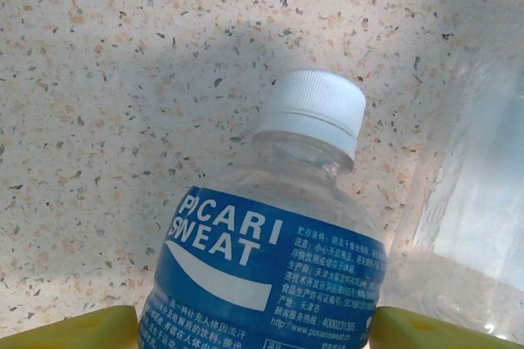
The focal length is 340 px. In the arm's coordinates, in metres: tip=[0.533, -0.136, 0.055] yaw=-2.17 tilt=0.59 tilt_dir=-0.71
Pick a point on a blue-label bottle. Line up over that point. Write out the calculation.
Blue-label bottle: pixel (267, 288)
Where the gripper would land: (253, 324)
Error right in the image ≈ 0.002 m
Error up in the image ≈ 0.013 m
Image right, in the arm's axes = (cos(yaw), sin(yaw)) = (cos(-2.17), sin(-2.17)) = (-0.564, -0.826)
Image up, in the arm's axes = (-sin(yaw), cos(yaw)) = (0.826, -0.564)
Move = error right × image right + error up × image up = 0.002 × (-0.564, -0.826) + 0.013 × (0.826, -0.564) = (0.010, -0.009) m
Goal = tip + move = (0.533, -0.136) + (0.010, -0.009) = (0.543, -0.145) m
Distance to move = √(0.010² + (-0.009)²) = 0.013 m
Lined up already (within 0.02 m)? 0.013 < 0.02, so yes
